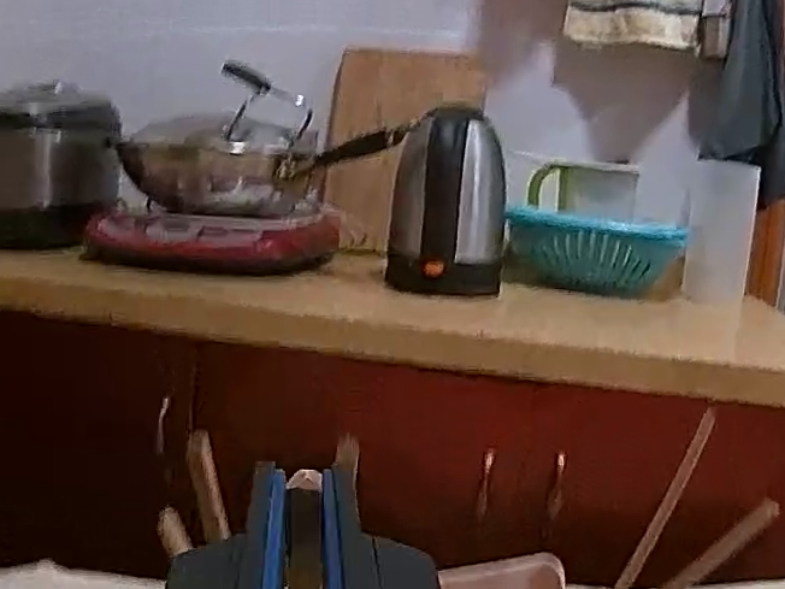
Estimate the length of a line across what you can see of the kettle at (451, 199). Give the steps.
Physical span ~ 13.8 cm
Edges: (393, 194), (505, 204)
Span in the image = sqrt((505 - 393)**2 + (204 - 194)**2) = 112 px
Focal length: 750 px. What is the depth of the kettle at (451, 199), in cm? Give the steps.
Distance from the camera = focal length * physical span / span in the image = 750 * 13.8 / 112 = 92.4 cm
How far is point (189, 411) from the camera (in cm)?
81.7
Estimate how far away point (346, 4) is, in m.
1.249
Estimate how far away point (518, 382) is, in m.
0.713
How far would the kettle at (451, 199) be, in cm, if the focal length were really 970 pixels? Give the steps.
Distance from the camera = focal length * physical span / span in the image = 970 * 13.8 / 112 = 119.5 cm
